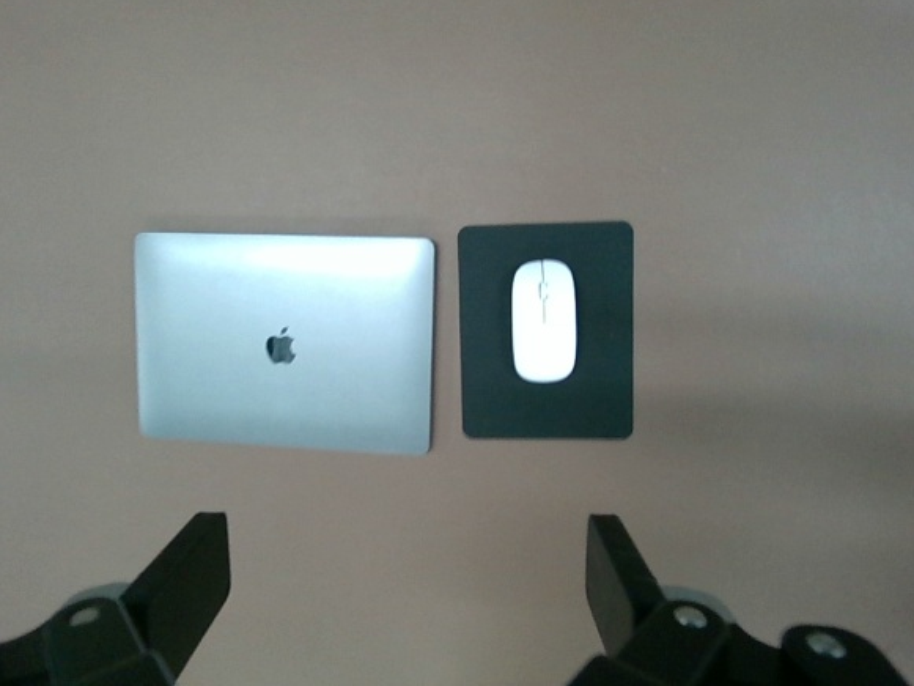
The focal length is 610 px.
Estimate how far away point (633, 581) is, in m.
0.118
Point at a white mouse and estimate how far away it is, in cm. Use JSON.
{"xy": [543, 299], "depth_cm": 56.3}
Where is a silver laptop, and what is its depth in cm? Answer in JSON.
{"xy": [288, 340], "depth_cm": 60.5}
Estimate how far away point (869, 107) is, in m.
0.537
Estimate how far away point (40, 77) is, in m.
0.612
